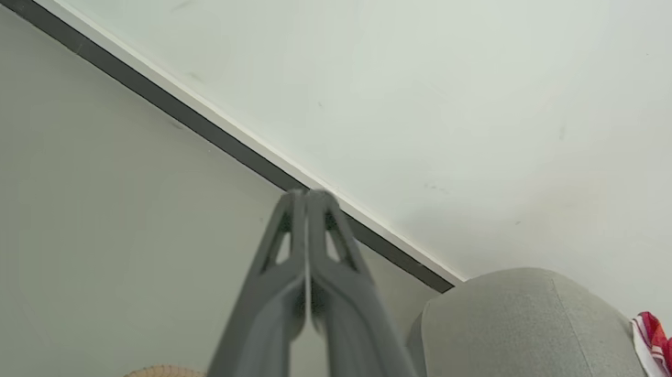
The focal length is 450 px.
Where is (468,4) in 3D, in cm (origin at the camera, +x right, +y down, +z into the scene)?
(19.8, -27.7, 67.2)

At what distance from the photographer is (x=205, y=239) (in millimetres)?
702

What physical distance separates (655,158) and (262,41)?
2.402 feet

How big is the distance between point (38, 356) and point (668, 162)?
102.5 centimetres

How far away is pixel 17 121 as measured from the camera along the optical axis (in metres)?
0.578

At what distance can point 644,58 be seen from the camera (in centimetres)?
71.9

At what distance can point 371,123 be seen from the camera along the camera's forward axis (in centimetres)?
81.1

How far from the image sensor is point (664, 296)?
3.566 feet

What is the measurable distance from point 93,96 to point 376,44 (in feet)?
1.557

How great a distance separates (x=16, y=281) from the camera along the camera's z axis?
47.0 centimetres

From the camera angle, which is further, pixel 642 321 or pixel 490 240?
pixel 490 240

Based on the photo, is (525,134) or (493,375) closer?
(493,375)

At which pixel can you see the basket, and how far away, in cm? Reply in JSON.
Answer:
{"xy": [147, 374], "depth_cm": 36.5}

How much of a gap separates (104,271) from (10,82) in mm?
324

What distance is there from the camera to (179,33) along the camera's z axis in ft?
2.317

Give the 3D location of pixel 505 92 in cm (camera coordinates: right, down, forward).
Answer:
(28.3, -16.2, 76.6)

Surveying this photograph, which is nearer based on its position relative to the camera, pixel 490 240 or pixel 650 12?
pixel 650 12

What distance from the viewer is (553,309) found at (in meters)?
0.647
